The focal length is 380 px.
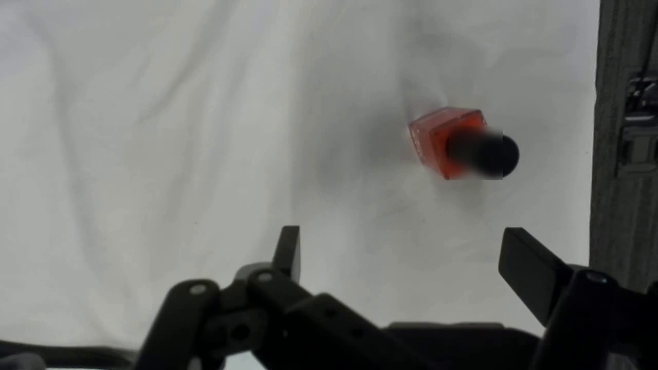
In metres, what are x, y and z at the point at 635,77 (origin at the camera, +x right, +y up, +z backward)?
(0.889, 0.319, -1.103)

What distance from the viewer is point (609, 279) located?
0.116m

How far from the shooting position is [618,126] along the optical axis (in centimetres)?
113.7

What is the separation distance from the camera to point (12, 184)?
221mm

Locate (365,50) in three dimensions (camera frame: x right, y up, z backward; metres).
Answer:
(0.019, 0.075, -0.206)

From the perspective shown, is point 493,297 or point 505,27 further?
point 493,297

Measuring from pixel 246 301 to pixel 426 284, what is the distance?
161 millimetres

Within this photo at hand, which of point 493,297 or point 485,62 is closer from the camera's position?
point 485,62

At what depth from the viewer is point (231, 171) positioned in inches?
8.73

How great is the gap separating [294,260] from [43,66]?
0.184 metres

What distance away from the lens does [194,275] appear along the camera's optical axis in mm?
238

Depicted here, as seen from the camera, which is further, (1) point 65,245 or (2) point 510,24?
(1) point 65,245

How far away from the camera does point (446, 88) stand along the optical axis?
0.212 metres

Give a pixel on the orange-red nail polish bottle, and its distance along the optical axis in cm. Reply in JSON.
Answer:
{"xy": [460, 144], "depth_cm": 16.3}

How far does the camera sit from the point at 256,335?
0.380 feet

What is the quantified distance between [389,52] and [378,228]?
103mm

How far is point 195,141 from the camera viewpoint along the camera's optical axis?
0.711 ft

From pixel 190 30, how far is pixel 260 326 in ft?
0.532
